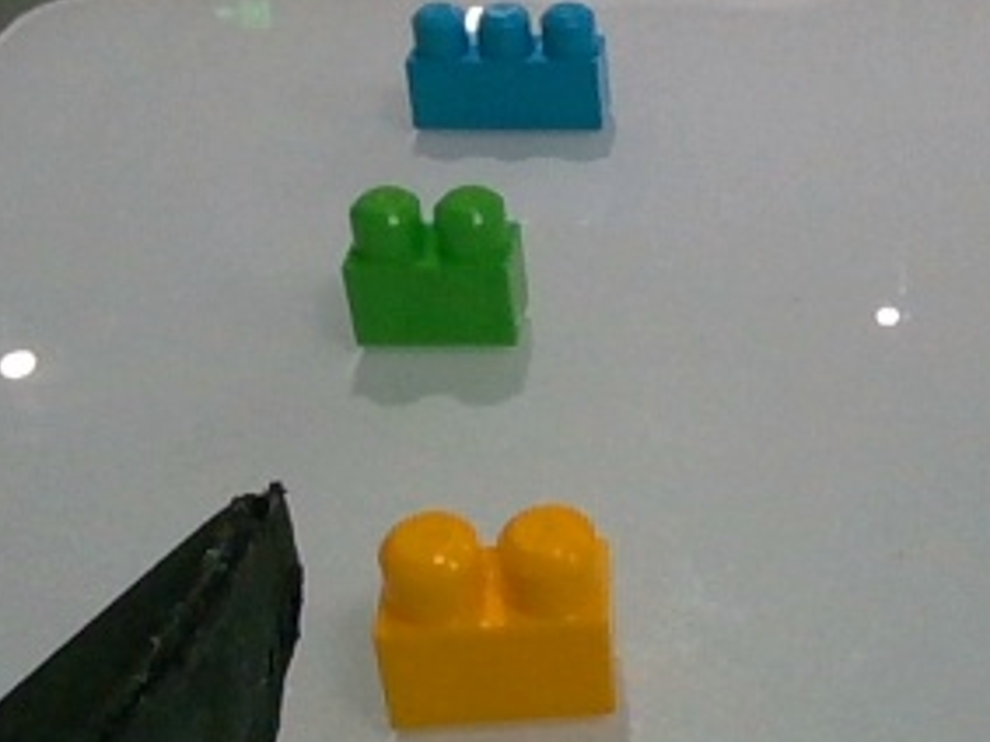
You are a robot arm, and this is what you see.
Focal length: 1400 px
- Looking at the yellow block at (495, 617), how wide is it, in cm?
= 6
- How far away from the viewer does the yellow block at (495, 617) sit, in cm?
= 37
